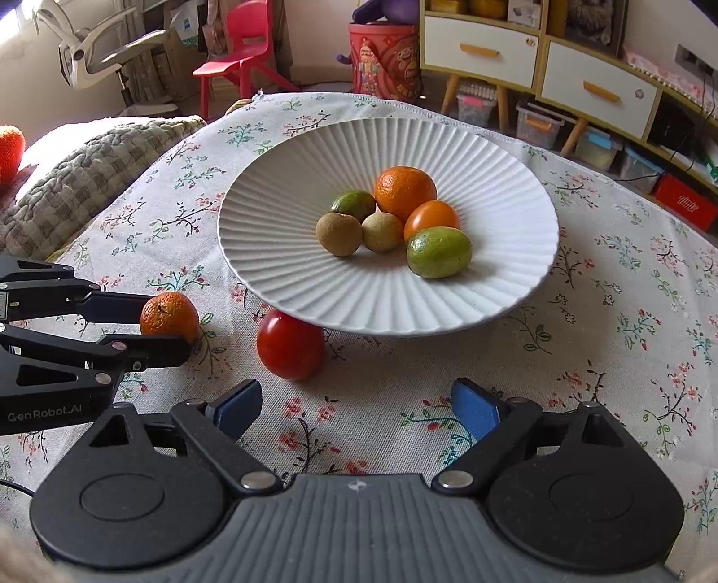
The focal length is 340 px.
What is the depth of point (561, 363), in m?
0.16
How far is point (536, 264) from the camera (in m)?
0.15
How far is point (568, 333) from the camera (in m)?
0.17
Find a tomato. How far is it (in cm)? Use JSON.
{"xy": [291, 344], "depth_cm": 15.1}
